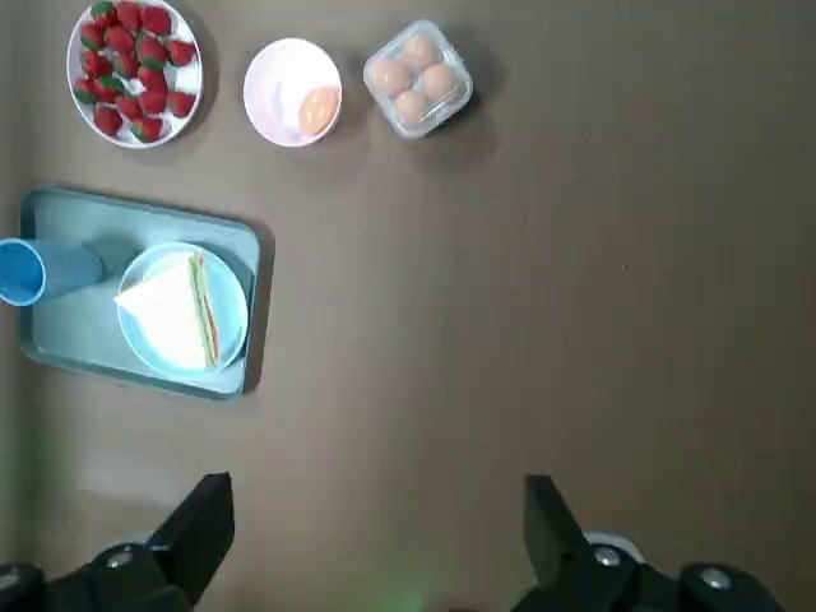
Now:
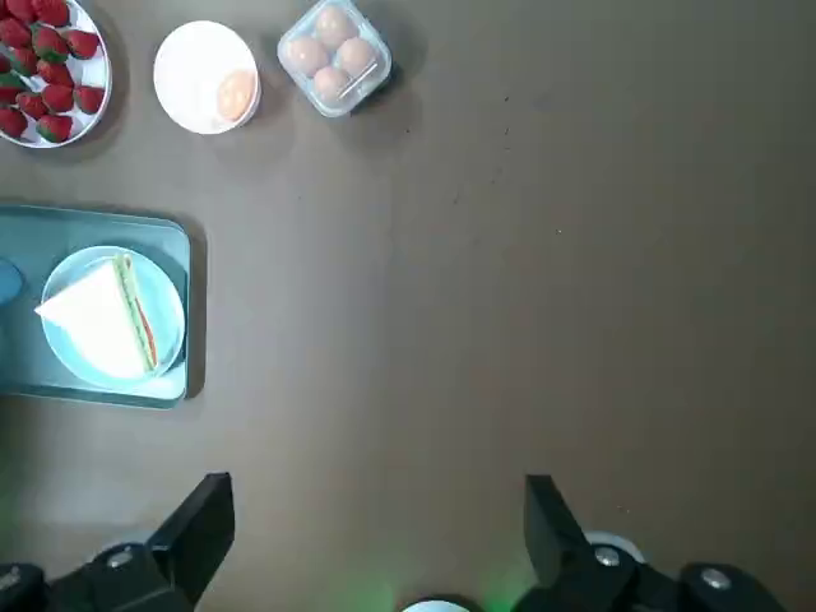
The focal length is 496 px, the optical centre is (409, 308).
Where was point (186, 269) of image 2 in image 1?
[254, 272]
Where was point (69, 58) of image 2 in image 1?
[167, 65]
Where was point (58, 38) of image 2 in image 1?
[158, 46]
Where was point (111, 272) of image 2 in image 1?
[185, 268]
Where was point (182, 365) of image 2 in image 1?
[241, 362]
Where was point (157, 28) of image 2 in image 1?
[251, 43]
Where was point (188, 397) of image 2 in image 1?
[243, 391]
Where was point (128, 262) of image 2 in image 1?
[201, 260]
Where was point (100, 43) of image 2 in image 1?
[196, 53]
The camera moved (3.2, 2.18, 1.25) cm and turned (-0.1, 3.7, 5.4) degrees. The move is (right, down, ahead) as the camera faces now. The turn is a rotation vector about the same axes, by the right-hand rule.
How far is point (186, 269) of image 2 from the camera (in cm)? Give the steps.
Match in image 1: (254, 272)
Lens distortion: small
Corrected for the turn = (254, 272) rotated by (0.1, -3.7, -5.4) degrees = (215, 287)
Shift in x = 215 - 186 = 29 px
Pixels from centre = 215 - 409 = -194 px
Depth = (focal length · move right - pixels from centre · move ahead) / shift = (496 · 3.2 - (-194) · 1.25) / 29 = (1587.2 - (-242.5)) / 29 = 1829.7 / 29 = 63.1 cm
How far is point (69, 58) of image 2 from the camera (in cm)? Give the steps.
Match in image 1: (167, 65)
Lens distortion: small
Corrected for the turn = (167, 65) rotated by (0.1, -3.7, -5.4) degrees = (103, 81)
Shift in x = 103 - 69 = 34 px
Pixels from centre = 103 - 409 = -306 px
Depth = (focal length · move right - pixels from centre · move ahead) / shift = (496 · 3.2 - (-306) · 1.25) / 34 = (1587.2 - (-382.5)) / 34 = 1969.7 / 34 = 57.9 cm
